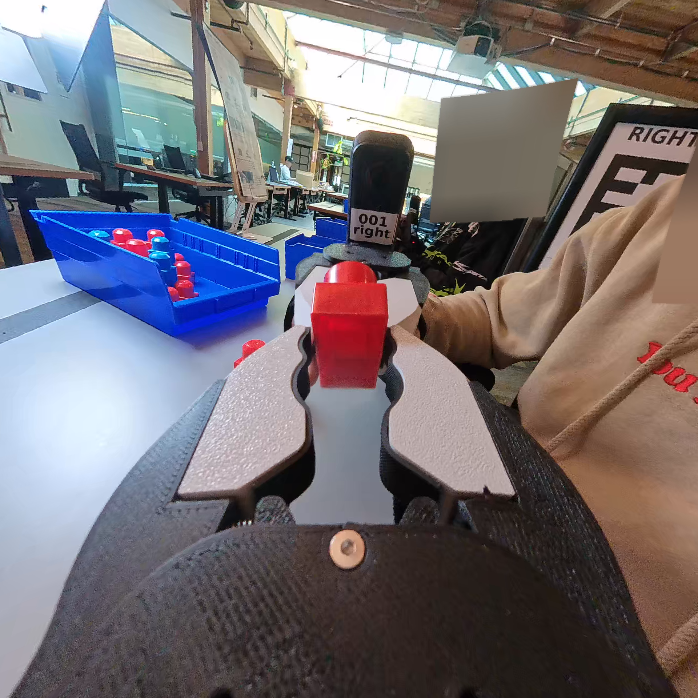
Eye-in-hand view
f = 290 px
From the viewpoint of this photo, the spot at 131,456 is 23 cm away.
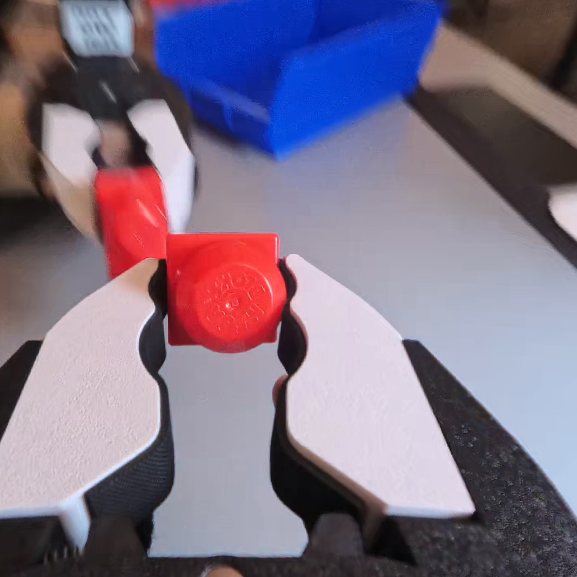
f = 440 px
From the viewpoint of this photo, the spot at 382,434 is 8 cm away.
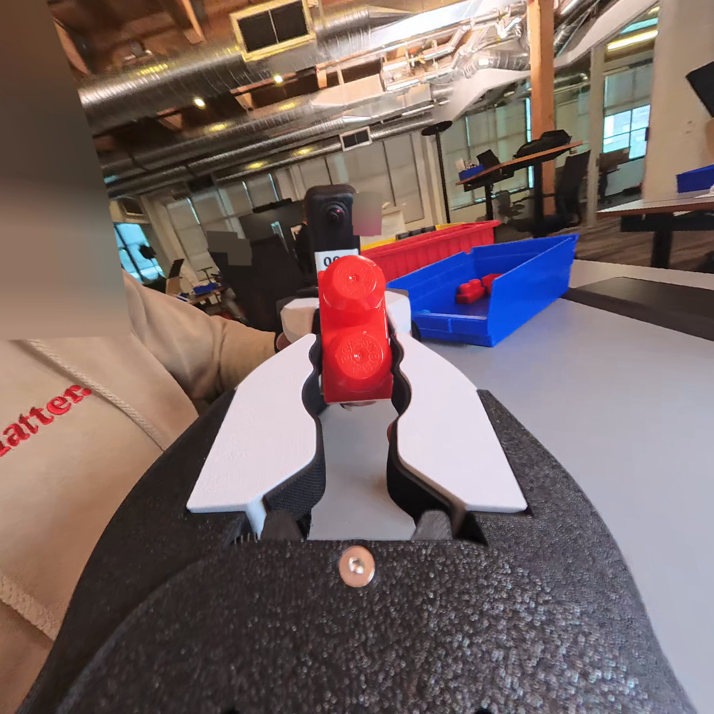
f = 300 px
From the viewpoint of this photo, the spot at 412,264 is 89 cm away.
